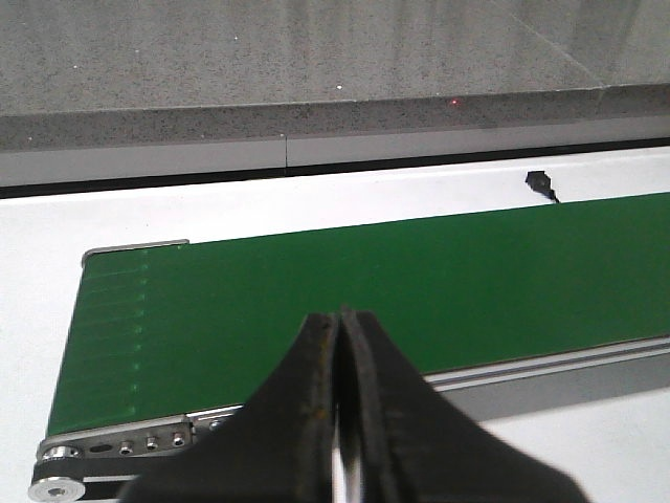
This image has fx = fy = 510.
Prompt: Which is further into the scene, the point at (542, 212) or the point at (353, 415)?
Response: point at (542, 212)

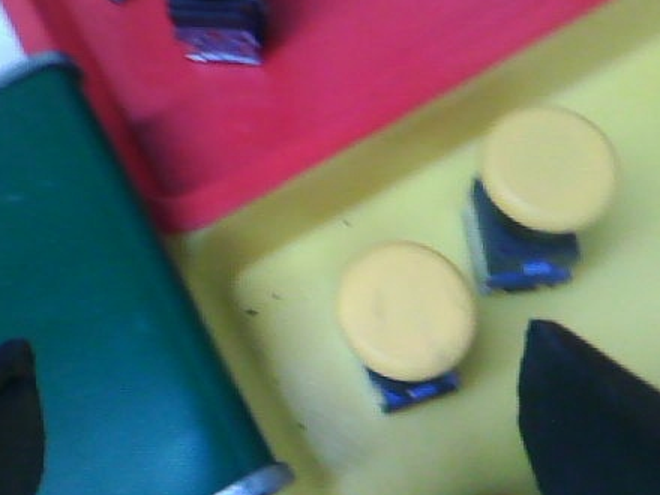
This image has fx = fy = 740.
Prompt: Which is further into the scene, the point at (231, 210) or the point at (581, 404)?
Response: point at (231, 210)

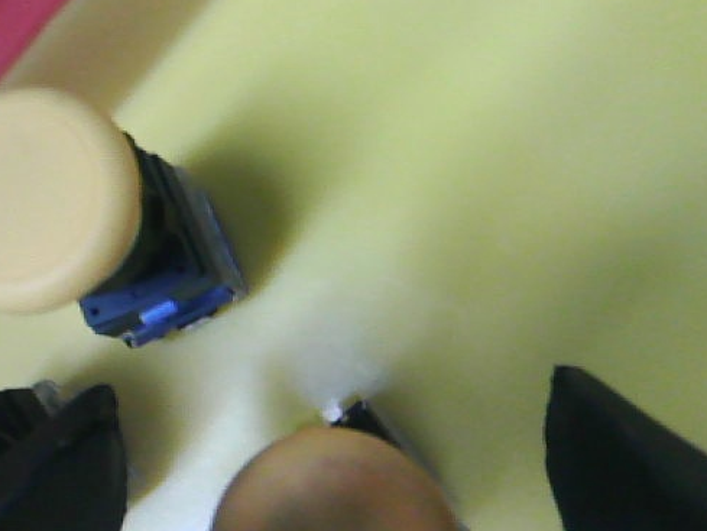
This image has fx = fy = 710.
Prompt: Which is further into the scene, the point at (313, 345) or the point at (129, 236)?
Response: point at (313, 345)

